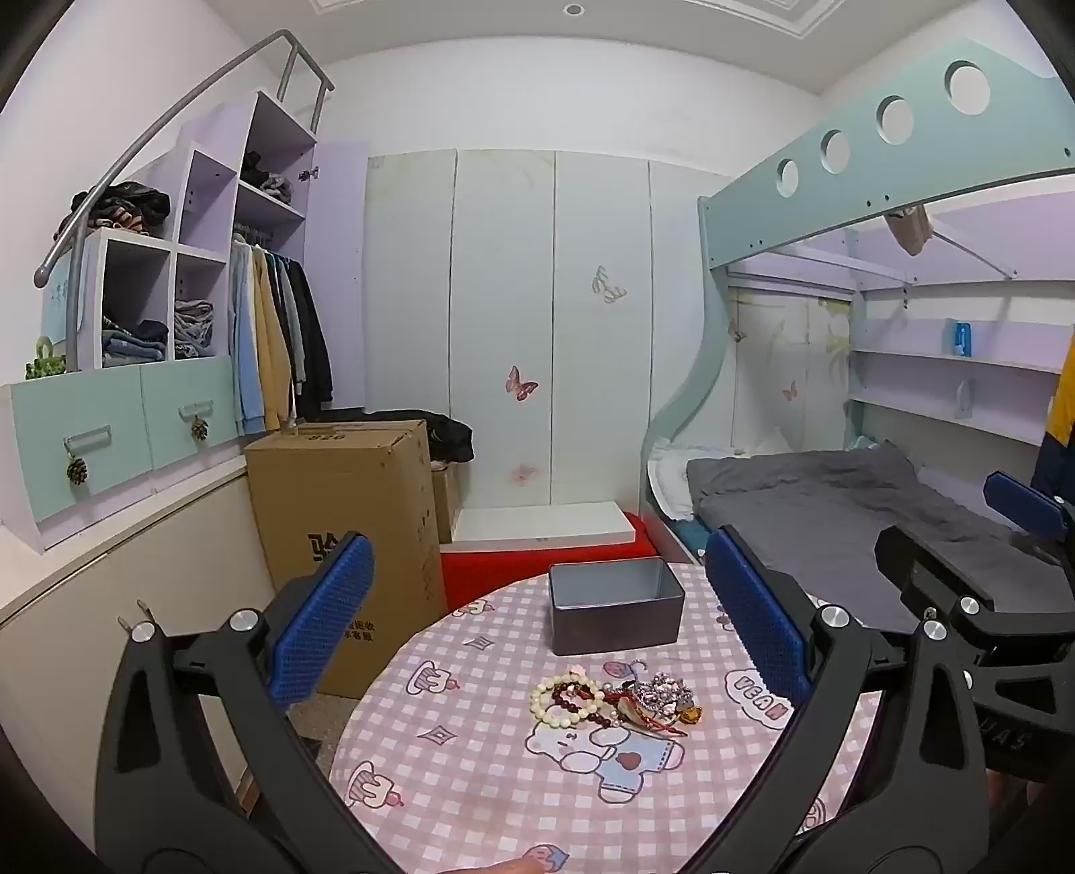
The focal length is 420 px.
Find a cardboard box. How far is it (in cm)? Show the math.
Location: (445, 474)
Edge pixels: (443, 461), (450, 543)
Apparent span = √((450 - 443)² + (543 - 461)²) = 82 px
True span ≈ 27.6 cm
Depth = focal length · true span / apparent span = 420 · 27.6 / 82 = 141.4 cm
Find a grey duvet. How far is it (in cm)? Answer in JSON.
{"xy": [811, 514], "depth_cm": 107.9}
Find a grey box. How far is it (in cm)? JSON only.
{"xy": [621, 605], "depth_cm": 38.7}
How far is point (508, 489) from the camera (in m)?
1.651
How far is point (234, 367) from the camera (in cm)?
94.1
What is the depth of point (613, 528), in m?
1.406
